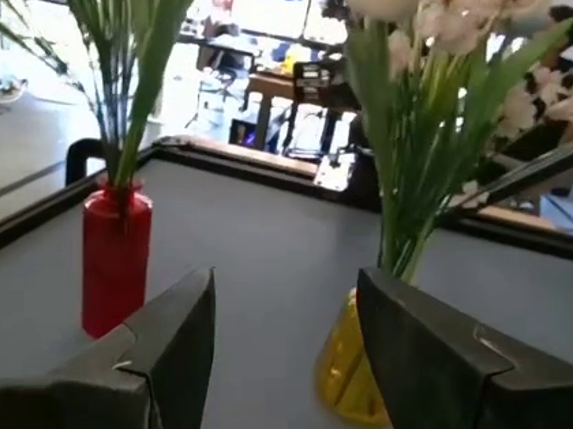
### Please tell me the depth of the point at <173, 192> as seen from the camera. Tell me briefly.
The point at <173, 192> sits about 64.8 cm away.

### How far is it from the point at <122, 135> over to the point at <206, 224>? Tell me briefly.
Approximately 28.4 cm.

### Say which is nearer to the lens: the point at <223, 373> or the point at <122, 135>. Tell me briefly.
The point at <122, 135>, I think.

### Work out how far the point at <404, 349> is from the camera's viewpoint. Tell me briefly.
Roughly 8.2 cm.

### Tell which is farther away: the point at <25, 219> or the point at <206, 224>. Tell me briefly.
The point at <206, 224>.

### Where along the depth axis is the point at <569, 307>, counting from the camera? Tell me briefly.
Its depth is about 57.2 cm.

